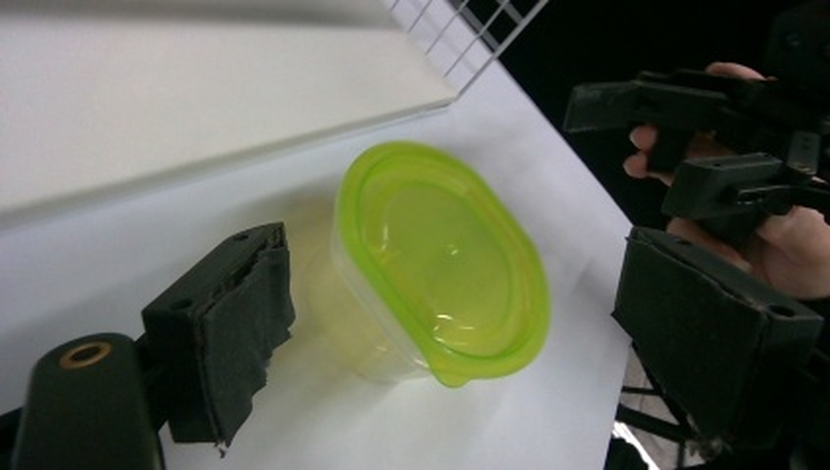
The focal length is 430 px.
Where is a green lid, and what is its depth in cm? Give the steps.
Location: (439, 249)
Edge pixels: (367, 151), (524, 365)
Size in the image = sqrt((524 - 367)^2 + (365 - 151)^2) = 265 px
Real size: about 10.2 cm
Distance = focal length * real size / size in the image = 430 * 10.2 / 265 = 16.6 cm
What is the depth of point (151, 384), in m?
0.066
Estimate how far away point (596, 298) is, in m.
0.348
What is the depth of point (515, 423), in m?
0.224
